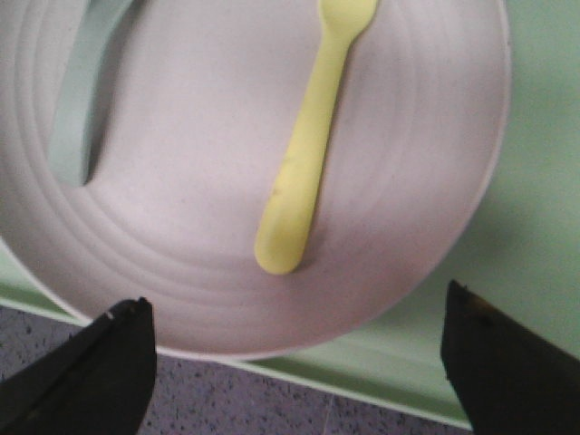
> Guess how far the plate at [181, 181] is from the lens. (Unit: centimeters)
20.9 cm
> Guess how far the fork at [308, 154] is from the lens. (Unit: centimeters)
20.0 cm
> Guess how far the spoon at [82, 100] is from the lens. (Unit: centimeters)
19.5 cm
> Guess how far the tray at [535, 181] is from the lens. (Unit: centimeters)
20.8 cm
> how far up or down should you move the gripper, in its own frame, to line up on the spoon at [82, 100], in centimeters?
up: 4.6 cm
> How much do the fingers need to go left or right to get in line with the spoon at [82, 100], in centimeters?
left: 9.2 cm
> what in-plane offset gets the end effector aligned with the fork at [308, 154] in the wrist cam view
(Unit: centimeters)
right: 0.6 cm and up: 2.3 cm
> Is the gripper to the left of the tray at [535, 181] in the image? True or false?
true
